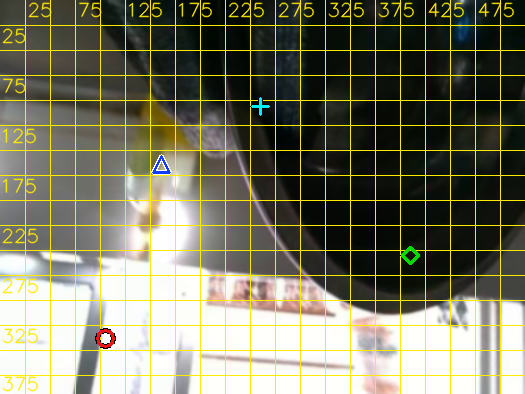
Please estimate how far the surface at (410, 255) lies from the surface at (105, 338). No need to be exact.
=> around 583 millimetres
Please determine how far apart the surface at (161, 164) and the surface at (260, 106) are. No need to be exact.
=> around 450 millimetres
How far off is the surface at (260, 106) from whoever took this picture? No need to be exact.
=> around 73 millimetres
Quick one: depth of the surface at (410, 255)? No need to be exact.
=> around 135 millimetres
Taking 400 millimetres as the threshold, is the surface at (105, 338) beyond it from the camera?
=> yes
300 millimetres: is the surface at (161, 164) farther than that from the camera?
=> yes
